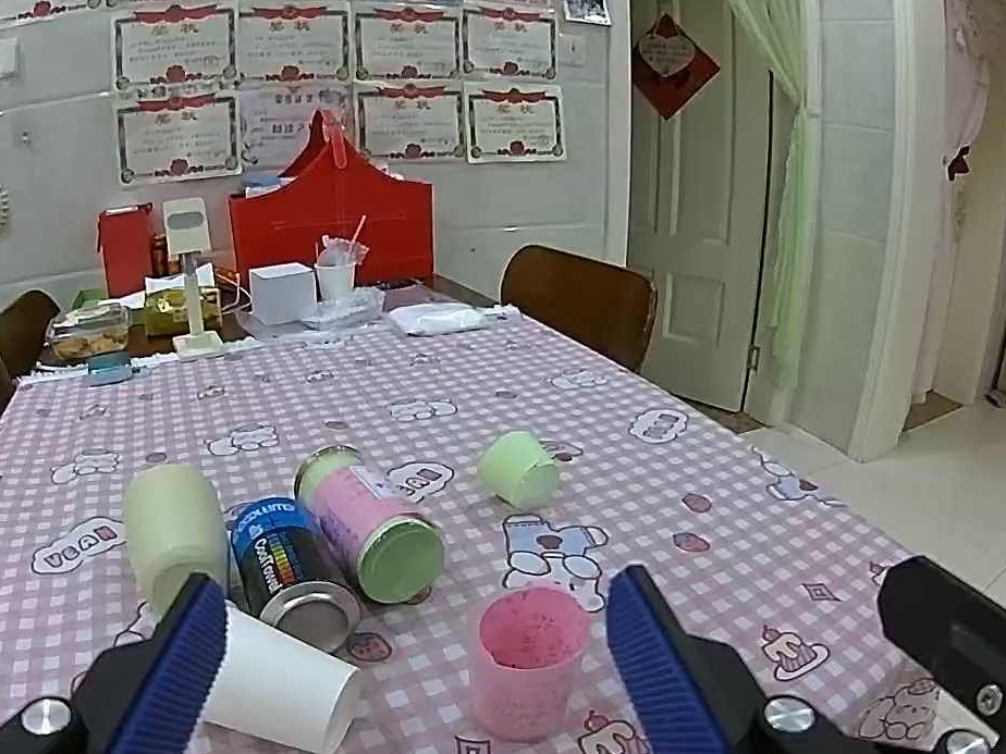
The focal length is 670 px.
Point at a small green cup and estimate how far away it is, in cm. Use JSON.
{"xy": [518, 472], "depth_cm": 54.6}
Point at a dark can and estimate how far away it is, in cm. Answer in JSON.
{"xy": [289, 571], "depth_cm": 39.0}
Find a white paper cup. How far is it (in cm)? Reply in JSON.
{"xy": [283, 689], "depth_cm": 31.8}
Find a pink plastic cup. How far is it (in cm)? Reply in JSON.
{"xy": [530, 630], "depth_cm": 35.6}
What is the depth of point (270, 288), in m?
1.120
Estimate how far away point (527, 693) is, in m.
0.319
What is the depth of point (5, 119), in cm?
116.1
